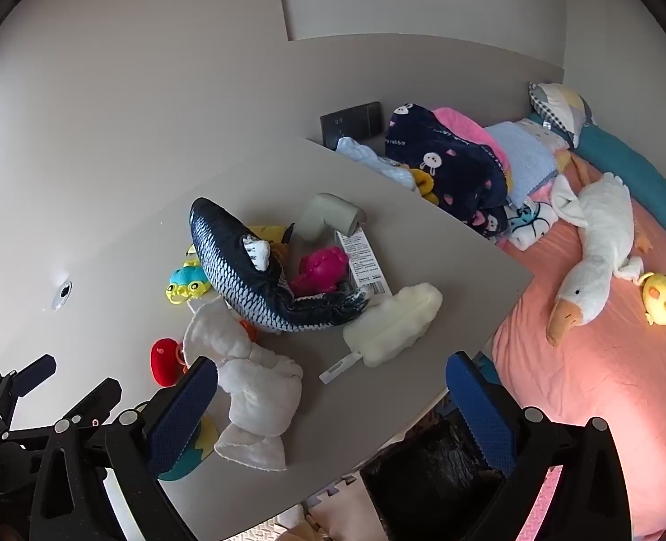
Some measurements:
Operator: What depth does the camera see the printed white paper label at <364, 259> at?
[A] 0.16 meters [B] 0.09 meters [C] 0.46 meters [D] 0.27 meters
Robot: D
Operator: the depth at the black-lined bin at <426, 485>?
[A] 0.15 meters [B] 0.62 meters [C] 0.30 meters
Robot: B
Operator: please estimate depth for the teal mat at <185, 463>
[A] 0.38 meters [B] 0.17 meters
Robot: B
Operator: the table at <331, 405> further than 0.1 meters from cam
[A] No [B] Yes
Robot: B
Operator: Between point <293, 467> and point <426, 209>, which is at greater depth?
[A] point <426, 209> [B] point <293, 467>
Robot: A
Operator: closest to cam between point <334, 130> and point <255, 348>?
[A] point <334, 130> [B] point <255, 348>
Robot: B
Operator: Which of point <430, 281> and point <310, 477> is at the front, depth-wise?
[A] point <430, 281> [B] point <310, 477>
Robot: B
